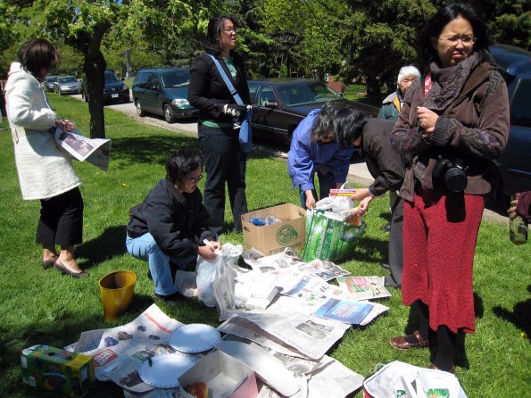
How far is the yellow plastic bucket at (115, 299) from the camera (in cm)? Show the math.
Endpoints: (114, 271), (113, 320)
True size ≈ 32.5 cm
Apparent size = √((114 − 113)² + (320 − 271)²) = 49 px
Focal length ≈ 470 px
Distance = focal length × true size / apparent size = 470 × 32.5 / 49 = 311.7 cm
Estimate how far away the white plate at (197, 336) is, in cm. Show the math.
Endpoints: (168, 338), (220, 338)
True size ≈ 30.7 cm
Apparent size = 220 − 168 = 52 px
Distance = focal length × true size / apparent size = 470 × 30.7 / 52 = 277.5 cm
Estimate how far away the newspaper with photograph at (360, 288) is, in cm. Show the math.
Endpoints: (336, 279), (390, 296)
True size ≈ 42.0 cm
Apparent size = √((390 − 336)² + (296 − 279)²) = 57 px
Distance = focal length × true size / apparent size = 470 × 42.0 / 57 = 346.3 cm
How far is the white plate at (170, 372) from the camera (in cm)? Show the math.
Endpoints: (138, 369), (195, 362)
True size ≈ 30.2 cm
Apparent size = √((195 − 138)² + (369 − 362)²) = 57 px
Distance = focal length × true size / apparent size = 470 × 30.2 / 57 = 249.0 cm
